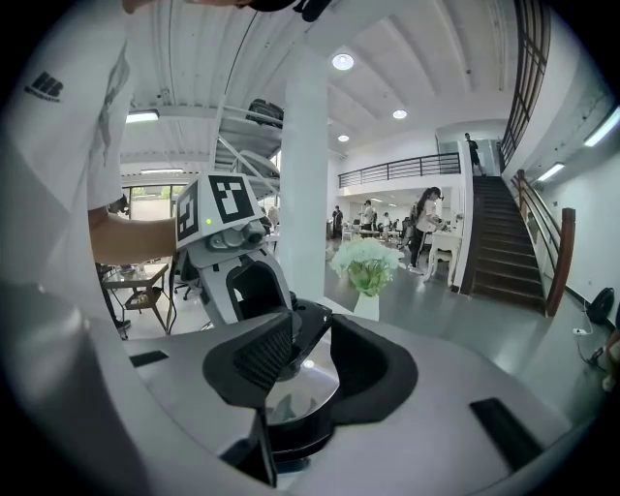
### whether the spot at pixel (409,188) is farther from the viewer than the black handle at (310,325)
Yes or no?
Yes

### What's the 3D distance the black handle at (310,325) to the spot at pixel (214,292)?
About 0.13 m

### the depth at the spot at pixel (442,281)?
About 1.89 m

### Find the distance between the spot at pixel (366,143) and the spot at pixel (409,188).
About 3.12 m

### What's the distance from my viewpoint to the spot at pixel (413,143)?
About 4.77 m

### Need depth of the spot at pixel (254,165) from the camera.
About 1.01 m

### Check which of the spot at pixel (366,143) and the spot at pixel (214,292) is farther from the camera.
The spot at pixel (366,143)

